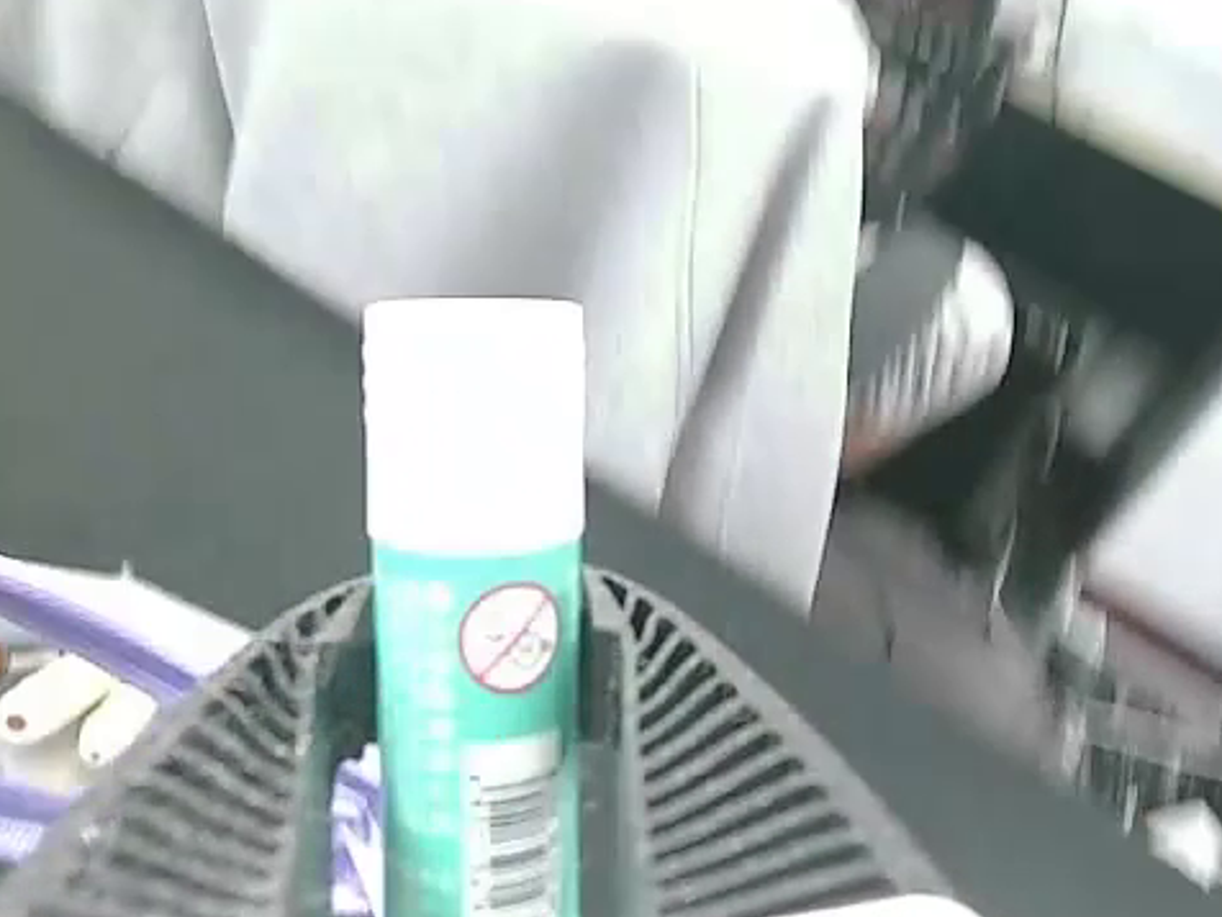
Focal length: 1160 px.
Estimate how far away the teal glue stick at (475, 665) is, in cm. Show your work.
Physical span ≈ 2.1 cm
Opposite edges: (378, 665), (576, 665)
Apparent span = 576 - 378 = 198 px
Distance from the camera = focal length · physical span / apparent span = 1160 · 2.1 / 198 = 12.3 cm
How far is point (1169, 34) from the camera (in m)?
1.32
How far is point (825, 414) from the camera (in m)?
0.52
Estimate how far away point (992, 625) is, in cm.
159.4
